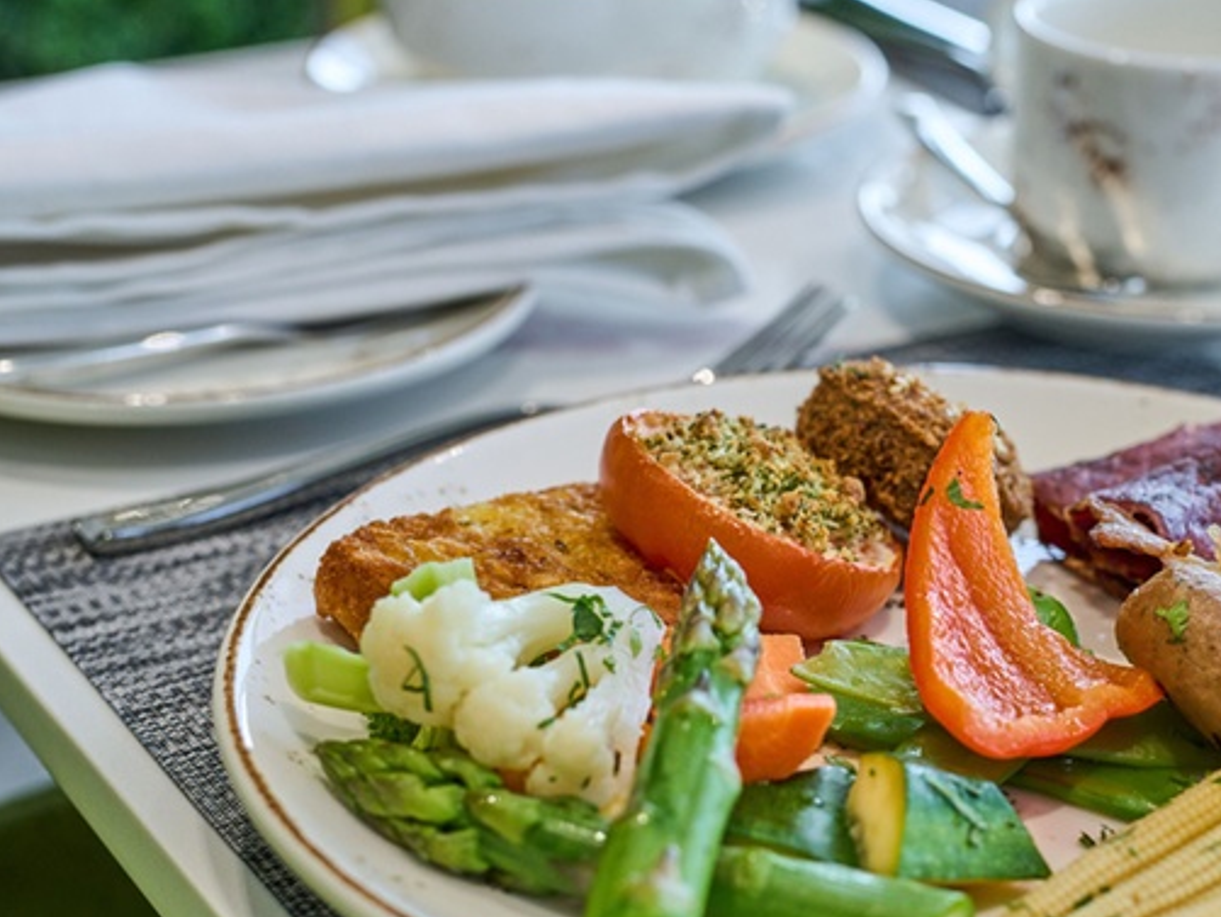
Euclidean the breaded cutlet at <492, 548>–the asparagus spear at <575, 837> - 119 millimeters
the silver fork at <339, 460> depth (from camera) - 762 millimeters
